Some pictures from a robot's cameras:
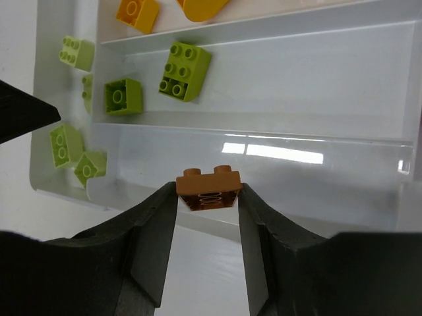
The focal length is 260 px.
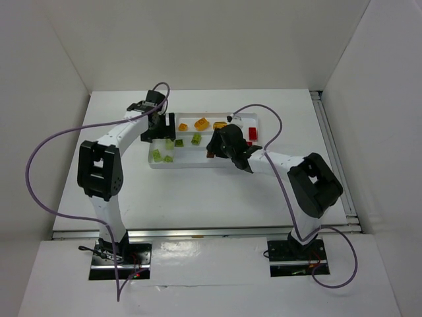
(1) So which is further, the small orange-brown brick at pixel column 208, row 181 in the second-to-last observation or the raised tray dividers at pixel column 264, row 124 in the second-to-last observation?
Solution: the raised tray dividers
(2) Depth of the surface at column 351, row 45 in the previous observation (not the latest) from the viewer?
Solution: 7.0 inches
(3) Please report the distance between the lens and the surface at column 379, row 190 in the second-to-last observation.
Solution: 6.7 inches
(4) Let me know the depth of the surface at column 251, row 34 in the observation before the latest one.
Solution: 8.1 inches
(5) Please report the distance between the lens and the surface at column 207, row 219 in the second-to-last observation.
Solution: 9.3 inches
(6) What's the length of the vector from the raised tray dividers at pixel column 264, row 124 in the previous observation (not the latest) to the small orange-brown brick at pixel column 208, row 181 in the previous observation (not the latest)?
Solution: 3.7 inches
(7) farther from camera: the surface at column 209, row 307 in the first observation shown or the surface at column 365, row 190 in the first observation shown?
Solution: the surface at column 209, row 307 in the first observation shown
